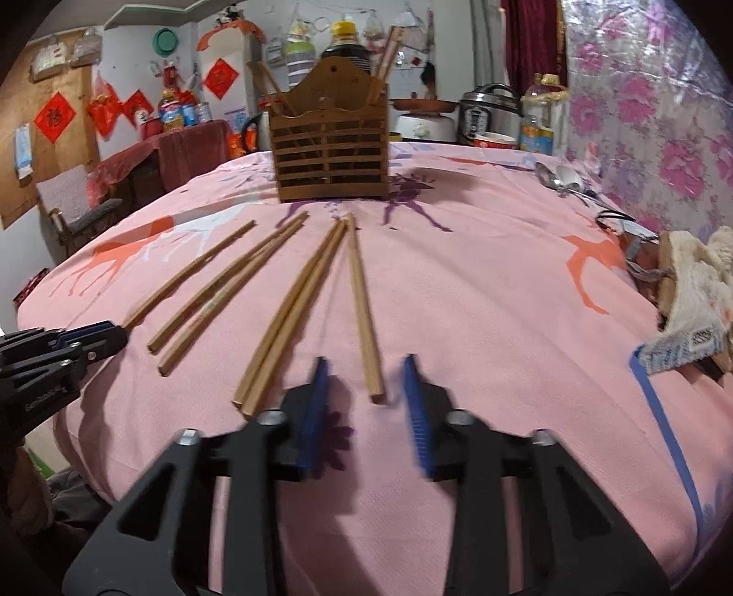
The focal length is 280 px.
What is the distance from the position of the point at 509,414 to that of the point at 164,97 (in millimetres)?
2276

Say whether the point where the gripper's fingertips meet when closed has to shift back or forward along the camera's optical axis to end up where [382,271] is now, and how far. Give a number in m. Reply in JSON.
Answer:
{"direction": "forward", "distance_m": 0.066}

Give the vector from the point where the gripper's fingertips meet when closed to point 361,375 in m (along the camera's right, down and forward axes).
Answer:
(-0.004, 0.001, -0.004)

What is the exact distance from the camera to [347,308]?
0.541ft

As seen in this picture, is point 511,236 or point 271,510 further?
point 511,236

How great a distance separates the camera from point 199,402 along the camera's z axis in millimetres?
111

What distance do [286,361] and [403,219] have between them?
0.186 meters

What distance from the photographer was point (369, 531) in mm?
68

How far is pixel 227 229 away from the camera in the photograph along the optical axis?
28.7 centimetres

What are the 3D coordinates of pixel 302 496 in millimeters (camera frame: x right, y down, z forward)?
(-23, 72, 79)

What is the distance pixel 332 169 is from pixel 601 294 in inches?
12.11

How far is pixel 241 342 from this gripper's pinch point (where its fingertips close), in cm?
7.3

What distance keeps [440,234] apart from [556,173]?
0.412 metres

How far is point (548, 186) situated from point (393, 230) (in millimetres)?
371

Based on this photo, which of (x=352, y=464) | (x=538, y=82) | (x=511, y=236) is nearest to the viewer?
(x=352, y=464)

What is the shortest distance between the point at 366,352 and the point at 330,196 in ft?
0.829

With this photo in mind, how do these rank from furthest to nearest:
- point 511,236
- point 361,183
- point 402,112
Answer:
point 402,112, point 361,183, point 511,236

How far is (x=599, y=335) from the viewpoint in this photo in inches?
5.04

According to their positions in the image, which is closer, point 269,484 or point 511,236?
point 269,484

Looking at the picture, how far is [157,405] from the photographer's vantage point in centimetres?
10.6

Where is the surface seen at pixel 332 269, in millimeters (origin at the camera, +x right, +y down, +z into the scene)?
(-24, -17, 201)

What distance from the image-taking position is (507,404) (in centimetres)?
10.5

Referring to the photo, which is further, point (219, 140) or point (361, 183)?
point (219, 140)

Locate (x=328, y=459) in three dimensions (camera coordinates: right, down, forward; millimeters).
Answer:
(-14, 62, 91)

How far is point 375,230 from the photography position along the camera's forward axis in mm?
252

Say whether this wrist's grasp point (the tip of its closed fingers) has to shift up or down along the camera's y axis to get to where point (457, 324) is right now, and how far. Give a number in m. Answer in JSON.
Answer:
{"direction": "up", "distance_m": 0.019}

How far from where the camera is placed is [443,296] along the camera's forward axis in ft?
0.554
